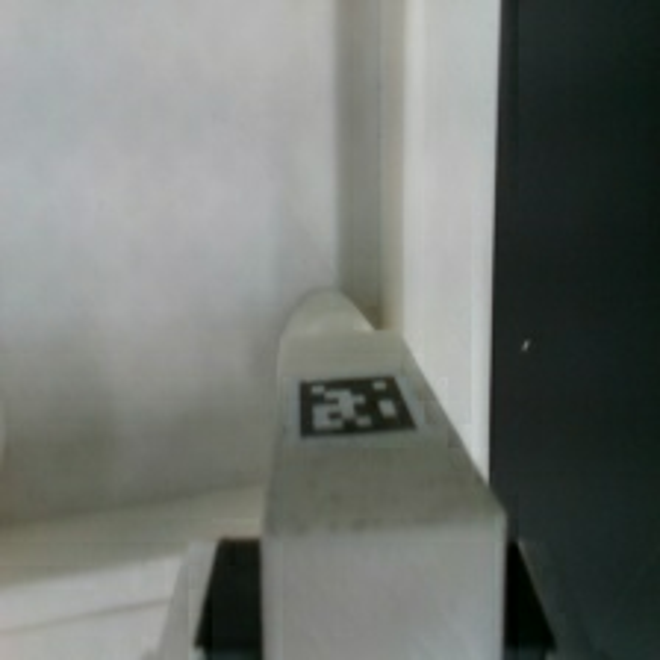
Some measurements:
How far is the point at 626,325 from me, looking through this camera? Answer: 6.9in.
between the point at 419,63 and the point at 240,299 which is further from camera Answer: The point at 240,299.
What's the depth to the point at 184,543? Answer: 5.1in.
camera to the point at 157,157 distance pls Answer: 5.5in.
